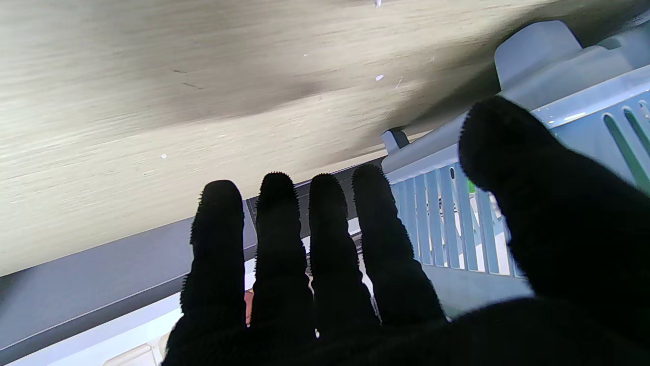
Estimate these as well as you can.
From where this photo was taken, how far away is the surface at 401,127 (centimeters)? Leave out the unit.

36.7

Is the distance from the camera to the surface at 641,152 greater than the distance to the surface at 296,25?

Yep.

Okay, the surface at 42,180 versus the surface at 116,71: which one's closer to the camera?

surface at 116,71

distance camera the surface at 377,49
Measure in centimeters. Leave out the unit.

15.2

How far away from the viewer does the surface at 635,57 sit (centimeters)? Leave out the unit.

20.2

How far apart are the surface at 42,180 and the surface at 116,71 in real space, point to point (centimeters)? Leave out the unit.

11.9

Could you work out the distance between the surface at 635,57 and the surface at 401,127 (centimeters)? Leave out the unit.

21.3

